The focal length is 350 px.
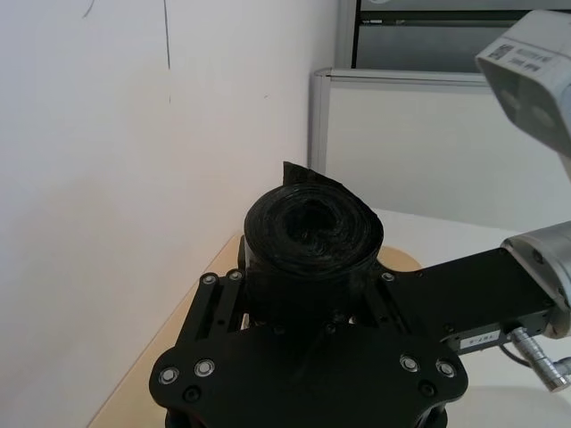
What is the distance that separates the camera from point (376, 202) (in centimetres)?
88.9

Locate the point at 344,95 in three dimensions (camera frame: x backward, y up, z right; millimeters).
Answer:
(-794, 271, 136)

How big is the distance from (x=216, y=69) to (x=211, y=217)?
0.542 ft

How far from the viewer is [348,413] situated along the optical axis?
0.329 feet

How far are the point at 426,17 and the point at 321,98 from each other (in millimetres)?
526

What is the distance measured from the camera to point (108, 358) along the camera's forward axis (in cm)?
29.4

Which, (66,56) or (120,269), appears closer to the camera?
(66,56)

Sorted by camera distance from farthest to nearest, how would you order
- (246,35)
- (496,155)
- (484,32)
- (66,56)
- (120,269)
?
1. (484,32)
2. (496,155)
3. (246,35)
4. (120,269)
5. (66,56)

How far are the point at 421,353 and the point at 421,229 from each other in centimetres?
77.2

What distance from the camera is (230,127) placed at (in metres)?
0.414

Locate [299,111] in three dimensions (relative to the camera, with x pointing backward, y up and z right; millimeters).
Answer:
(-739, 219, 30)

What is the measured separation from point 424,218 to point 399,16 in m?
0.629

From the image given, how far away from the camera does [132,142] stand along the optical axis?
26.2 centimetres

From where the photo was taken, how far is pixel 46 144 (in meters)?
0.197

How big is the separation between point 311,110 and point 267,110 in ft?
1.050

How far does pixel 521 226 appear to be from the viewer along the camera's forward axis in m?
0.825

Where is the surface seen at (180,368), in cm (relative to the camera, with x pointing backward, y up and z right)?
(-11.2, -4.9, -3.3)

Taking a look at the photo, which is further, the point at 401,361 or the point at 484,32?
the point at 484,32

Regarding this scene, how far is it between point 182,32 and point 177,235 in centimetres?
18.9

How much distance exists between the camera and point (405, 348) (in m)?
0.117

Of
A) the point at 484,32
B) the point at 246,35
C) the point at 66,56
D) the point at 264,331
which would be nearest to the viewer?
the point at 264,331

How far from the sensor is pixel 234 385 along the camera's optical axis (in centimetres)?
10.7
